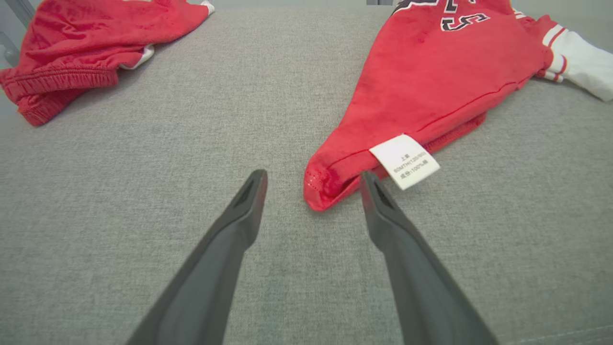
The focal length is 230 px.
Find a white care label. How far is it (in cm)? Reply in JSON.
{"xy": [404, 160], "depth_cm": 13.5}
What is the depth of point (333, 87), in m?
0.210
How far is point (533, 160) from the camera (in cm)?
16.3
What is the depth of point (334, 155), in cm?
14.4
